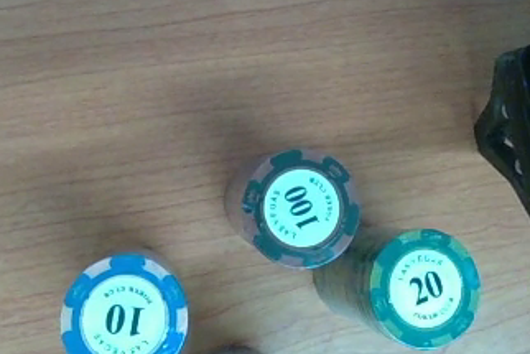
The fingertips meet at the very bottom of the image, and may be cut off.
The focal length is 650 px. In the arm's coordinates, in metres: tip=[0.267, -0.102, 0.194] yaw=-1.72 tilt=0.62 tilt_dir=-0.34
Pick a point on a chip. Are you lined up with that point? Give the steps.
Chip: at (124, 316)
Going straight down, the gripper lands at: (189, 262)
Gap right in the picture ≈ -0.024 m
Gap up in the picture ≈ -0.013 m
Picture right, in the arm's axes = (cos(yaw), sin(yaw)) = (cos(-1.72), sin(-1.72)) = (-0.149, -0.989)
Picture up, in the arm's axes = (-sin(yaw), cos(yaw)) = (0.989, -0.149)
Move = gap right × picture right + gap up × picture up = -0.024 × (-0.149, -0.989) + (-0.013) × (0.989, -0.149) = (-0.009, 0.026) m
New position = tip + move = (0.267, -0.102) + (-0.009, 0.026) = (0.258, -0.076) m
Distance to move = √((-0.009)² + 0.026²) = 0.028 m
Lined up (within 0.02 m)? 0.028 ≥ 0.02, so no
